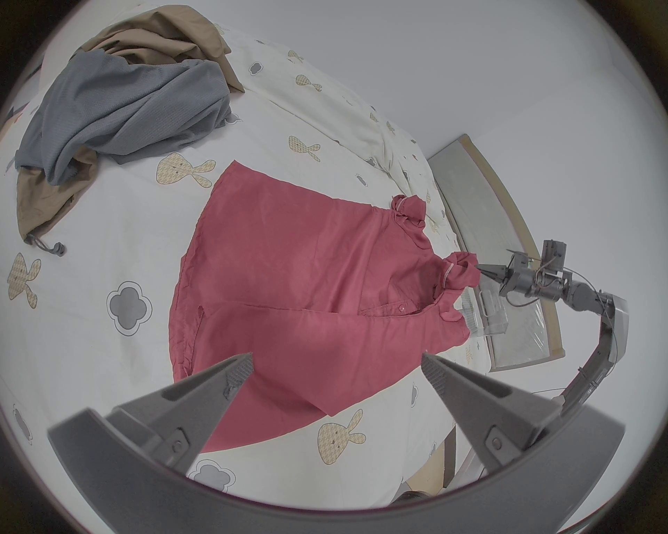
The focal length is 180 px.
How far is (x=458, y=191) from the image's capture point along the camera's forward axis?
3.319 ft

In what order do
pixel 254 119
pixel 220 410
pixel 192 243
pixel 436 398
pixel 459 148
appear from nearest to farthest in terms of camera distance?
pixel 220 410, pixel 192 243, pixel 254 119, pixel 436 398, pixel 459 148

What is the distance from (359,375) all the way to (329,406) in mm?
52

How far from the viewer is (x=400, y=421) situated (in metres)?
0.243

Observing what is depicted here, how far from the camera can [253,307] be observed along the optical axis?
0.591 feet

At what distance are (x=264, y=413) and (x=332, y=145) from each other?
1.854ft

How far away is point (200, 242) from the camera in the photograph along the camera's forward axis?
0.536 ft

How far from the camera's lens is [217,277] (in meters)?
0.167

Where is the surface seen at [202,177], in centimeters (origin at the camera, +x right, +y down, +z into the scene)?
(-17.4, -11.9, 19.1)

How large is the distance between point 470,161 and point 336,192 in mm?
1228

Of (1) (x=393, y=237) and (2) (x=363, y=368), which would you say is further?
(1) (x=393, y=237)

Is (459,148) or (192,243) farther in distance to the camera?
(459,148)

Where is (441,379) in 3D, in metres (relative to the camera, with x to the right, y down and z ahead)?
(0.051, 0.054, 0.069)

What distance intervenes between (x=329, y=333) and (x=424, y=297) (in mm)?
293

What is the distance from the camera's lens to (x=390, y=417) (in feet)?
0.771

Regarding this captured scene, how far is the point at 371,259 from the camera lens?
12.81 inches

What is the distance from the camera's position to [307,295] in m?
0.227

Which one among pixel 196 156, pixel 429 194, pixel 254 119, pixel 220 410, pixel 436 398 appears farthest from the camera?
pixel 429 194

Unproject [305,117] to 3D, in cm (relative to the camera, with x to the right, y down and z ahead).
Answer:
(-7.8, -41.1, 40.3)

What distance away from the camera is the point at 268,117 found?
1.052 ft

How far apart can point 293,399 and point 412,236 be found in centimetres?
46.9

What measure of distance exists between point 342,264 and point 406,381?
245mm

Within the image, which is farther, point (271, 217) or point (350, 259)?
point (350, 259)
